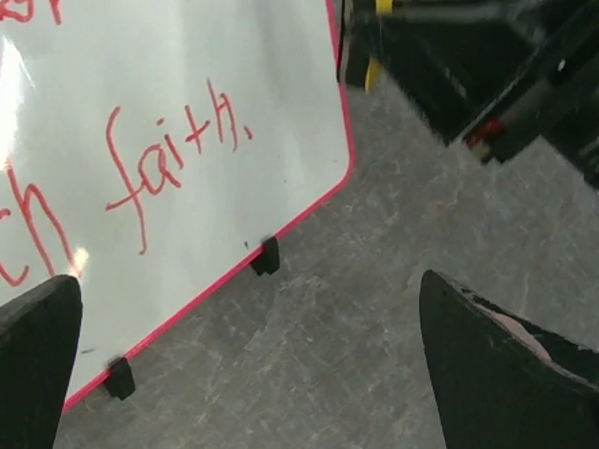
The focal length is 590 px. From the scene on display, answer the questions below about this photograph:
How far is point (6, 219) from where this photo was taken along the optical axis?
30.9cm

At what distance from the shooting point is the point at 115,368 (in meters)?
0.39

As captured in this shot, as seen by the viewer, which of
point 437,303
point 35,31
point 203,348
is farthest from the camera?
point 203,348

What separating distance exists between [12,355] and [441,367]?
90 millimetres

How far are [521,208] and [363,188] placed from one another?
214mm

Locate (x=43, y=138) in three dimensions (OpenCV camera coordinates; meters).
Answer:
(-0.142, -0.048, 0.314)

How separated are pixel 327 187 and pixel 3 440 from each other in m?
0.44

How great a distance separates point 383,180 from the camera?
0.60 metres

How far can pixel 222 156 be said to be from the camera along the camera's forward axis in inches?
16.49

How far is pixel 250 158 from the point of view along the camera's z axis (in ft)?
1.45

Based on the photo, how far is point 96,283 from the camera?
36.5 cm

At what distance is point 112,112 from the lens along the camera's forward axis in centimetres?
34.2

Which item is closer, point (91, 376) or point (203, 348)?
point (91, 376)

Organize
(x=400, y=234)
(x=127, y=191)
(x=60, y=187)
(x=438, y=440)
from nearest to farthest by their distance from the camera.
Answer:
1. (x=60, y=187)
2. (x=127, y=191)
3. (x=438, y=440)
4. (x=400, y=234)

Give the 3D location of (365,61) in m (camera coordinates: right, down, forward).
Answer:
(0.034, -0.085, 0.307)

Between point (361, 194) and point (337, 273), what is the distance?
91 mm

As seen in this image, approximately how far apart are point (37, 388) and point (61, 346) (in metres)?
0.02

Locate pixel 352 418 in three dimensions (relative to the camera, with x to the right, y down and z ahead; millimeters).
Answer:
(43, 162, 496)

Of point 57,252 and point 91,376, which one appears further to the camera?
point 91,376

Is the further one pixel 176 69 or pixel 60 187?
pixel 176 69

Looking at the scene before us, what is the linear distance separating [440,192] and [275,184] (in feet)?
0.77

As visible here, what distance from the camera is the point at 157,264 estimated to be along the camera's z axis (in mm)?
398

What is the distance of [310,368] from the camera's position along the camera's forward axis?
1.618 ft
